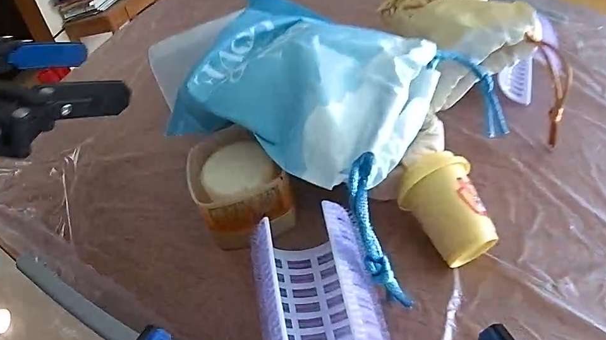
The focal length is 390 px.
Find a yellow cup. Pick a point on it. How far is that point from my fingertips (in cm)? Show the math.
Where the fingertips would meet: pixel (331, 336), depth ≈ 12.9 cm
Yellow cup: pixel (446, 205), depth ≈ 15.3 cm
Ahead = object depth - fingertip depth = 15.3 - 12.9 = 2.4 cm
Right of the fingertips ≈ 4.7 cm
Down from the fingertips ≈ -4.6 cm
Total distance = √(ahead² + right² + down²) = √(2.4² + 4.7² + (-4.6)²) = 7.0 cm
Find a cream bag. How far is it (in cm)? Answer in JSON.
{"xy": [461, 10], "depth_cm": 19.4}
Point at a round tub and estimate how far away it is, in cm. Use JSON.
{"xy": [238, 188], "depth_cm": 16.3}
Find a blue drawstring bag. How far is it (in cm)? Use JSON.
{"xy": [308, 91], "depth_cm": 15.1}
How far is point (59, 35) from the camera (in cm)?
139.9
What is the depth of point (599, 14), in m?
0.30
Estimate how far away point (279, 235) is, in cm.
18.3
